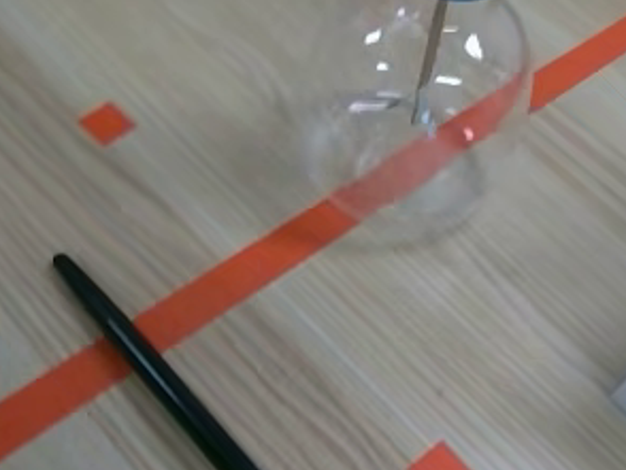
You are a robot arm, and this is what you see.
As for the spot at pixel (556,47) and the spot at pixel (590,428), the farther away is the spot at pixel (556,47).
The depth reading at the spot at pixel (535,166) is 40.1 cm.
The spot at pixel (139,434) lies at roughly 30.7 cm from the camera.
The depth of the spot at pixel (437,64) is 30.8 cm.
